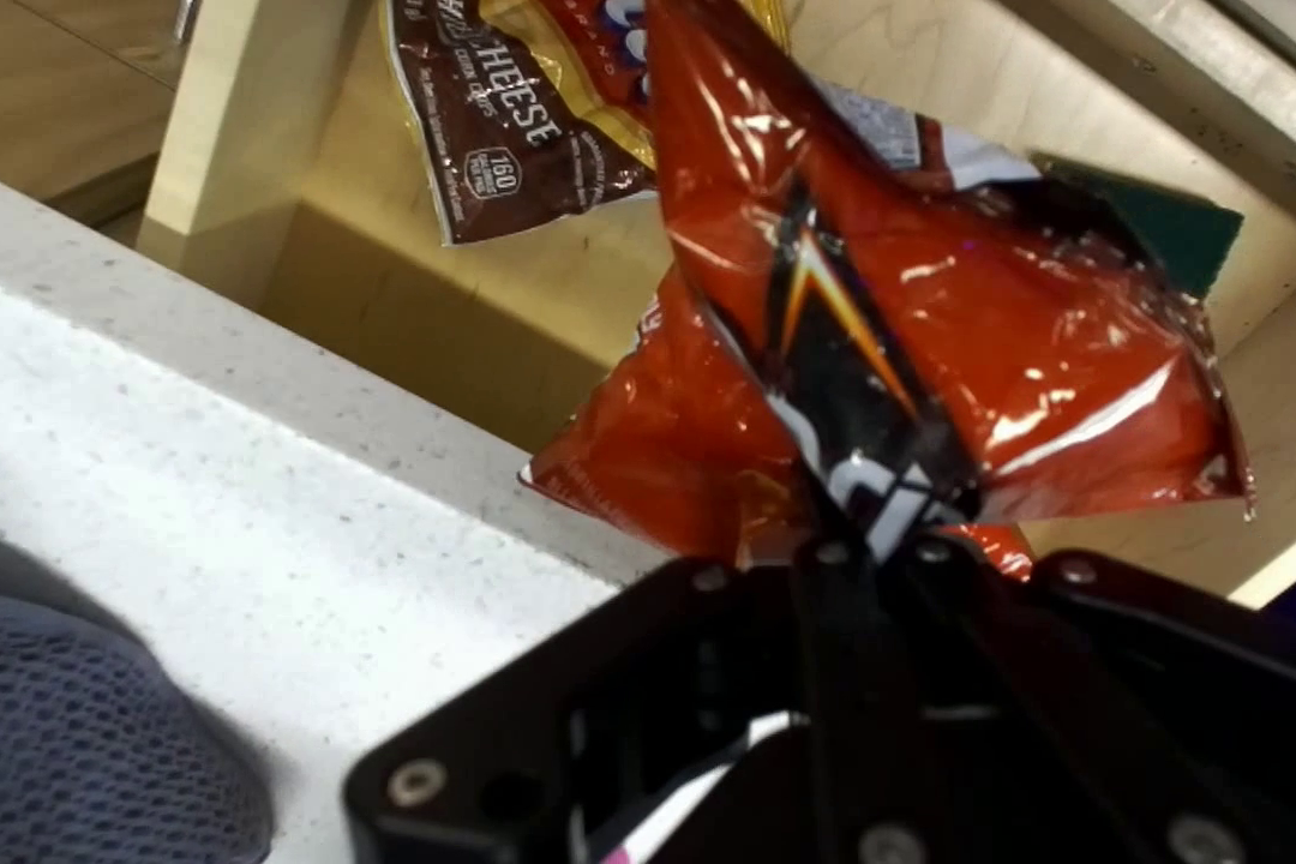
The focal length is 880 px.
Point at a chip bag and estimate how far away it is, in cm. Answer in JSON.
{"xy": [924, 355], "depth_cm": 12.6}
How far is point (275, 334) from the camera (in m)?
0.224
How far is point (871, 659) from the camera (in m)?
0.098
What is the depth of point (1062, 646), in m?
0.100
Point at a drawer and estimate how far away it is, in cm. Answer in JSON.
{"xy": [1127, 85], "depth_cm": 29.4}
